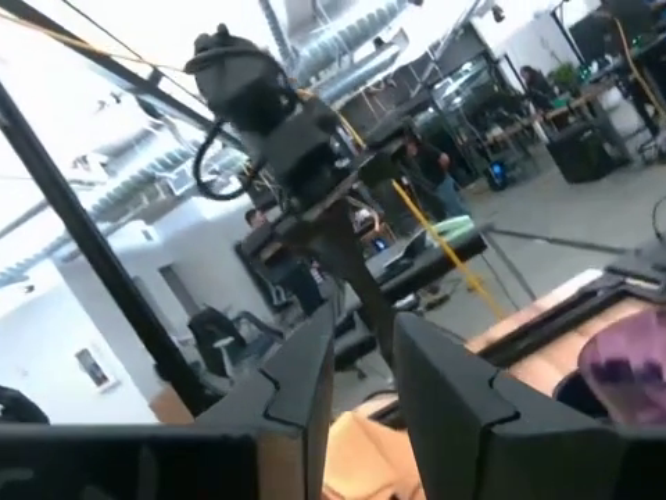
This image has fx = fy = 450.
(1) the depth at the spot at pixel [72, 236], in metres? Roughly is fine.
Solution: 0.77
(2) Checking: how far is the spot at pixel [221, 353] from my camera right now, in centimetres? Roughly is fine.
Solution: 446
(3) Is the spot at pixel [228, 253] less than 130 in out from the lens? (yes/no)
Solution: No.
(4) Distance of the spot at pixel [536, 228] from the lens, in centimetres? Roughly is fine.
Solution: 442
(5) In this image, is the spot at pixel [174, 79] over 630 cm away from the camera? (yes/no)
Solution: No.
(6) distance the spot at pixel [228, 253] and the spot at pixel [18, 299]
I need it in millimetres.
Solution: 2399
